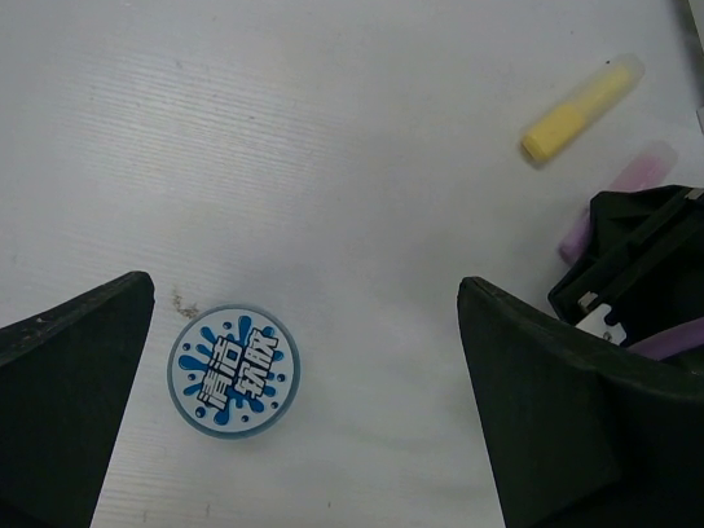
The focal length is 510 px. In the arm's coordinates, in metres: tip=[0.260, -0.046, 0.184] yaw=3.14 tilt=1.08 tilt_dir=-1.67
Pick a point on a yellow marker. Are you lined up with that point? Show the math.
Yellow marker: pixel (612, 83)
Where the gripper would land if it went straight down: (263, 303)
Gap right in the picture ≈ 0.245 m
Gap up in the picture ≈ 0.157 m
Picture right, in the arm's axes = (cos(yaw), sin(yaw)) = (cos(3.14), sin(3.14)) = (-1.000, 0.002)
Picture up, in the arm's axes = (-sin(yaw), cos(yaw)) = (-0.002, -1.000)
Move = gap right × picture right + gap up × picture up = 0.245 × (-1.000, 0.002) + 0.157 × (-0.002, -1.000) = (-0.245, -0.157) m
Target = tip + move = (0.260, -0.046) + (-0.245, -0.157) = (0.015, -0.203) m
Distance to move = √((-0.245)² + (-0.157)²) = 0.291 m
Lined up (within 0.02 m)? 0.291 ≥ 0.02, so no
